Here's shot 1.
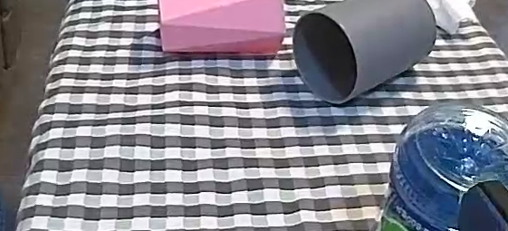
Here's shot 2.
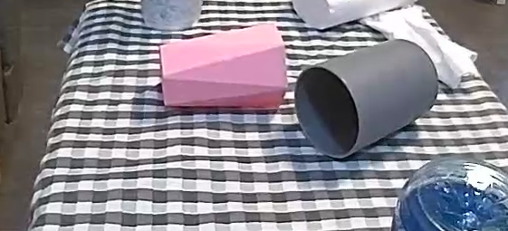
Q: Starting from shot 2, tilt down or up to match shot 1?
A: Down.
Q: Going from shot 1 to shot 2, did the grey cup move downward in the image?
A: Yes.
